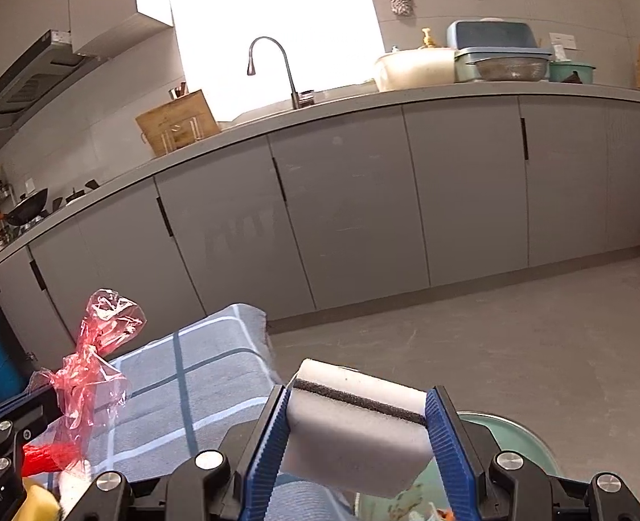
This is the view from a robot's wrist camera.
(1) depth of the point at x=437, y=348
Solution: 104.7cm
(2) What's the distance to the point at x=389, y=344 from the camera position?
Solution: 113.1cm
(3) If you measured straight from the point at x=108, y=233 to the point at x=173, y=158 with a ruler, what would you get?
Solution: 41.3cm
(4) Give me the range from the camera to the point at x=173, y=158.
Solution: 108.4cm
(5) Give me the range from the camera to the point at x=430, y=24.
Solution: 133.0cm
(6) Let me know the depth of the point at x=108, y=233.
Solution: 119.5cm
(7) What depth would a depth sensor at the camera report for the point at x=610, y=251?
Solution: 113.2cm
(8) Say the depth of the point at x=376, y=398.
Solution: 11.5cm
